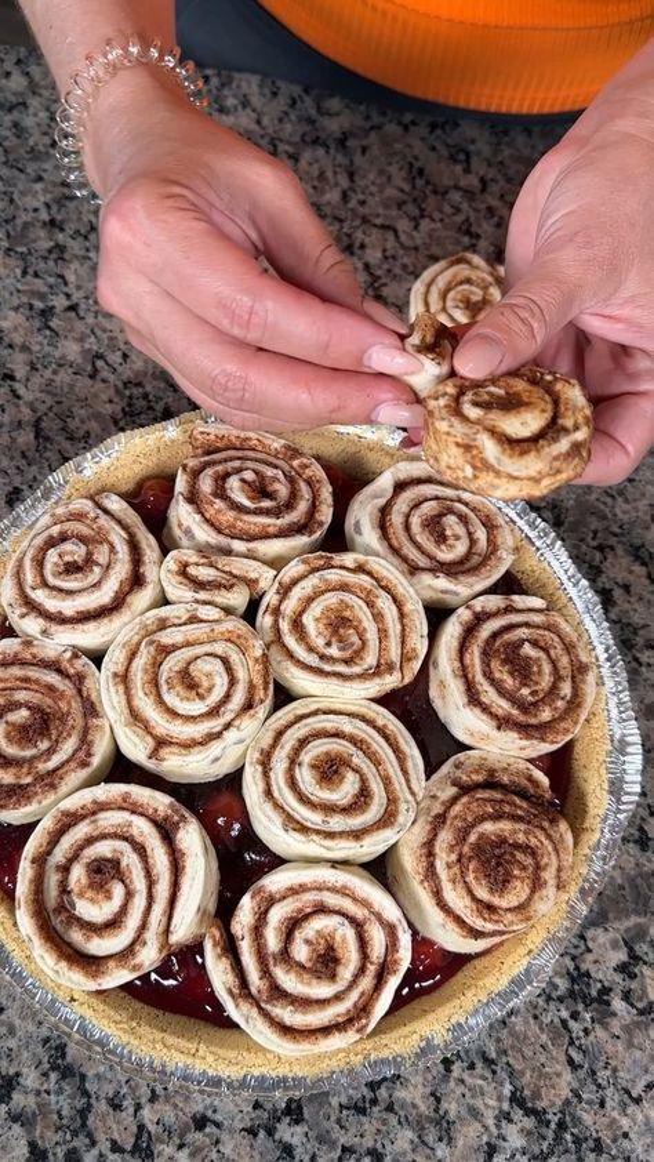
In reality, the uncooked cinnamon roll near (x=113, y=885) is 68 mm wide.
